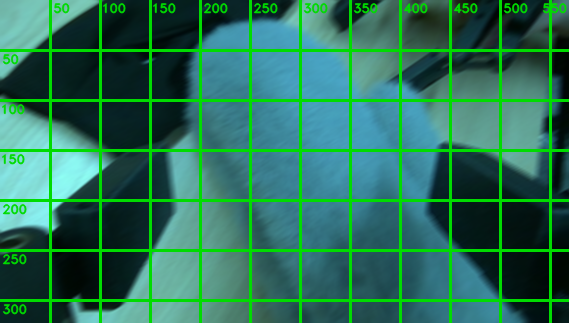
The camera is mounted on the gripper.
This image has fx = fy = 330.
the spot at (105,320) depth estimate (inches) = 5.7
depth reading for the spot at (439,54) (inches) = 7.9
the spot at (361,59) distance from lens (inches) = 9.8
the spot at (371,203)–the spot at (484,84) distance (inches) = 7.8
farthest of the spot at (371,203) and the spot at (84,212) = spot at (371,203)
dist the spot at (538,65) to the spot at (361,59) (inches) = 6.5
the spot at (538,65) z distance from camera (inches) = 11.2
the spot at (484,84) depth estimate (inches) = 10.3
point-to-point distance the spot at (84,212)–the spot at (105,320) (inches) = 4.4
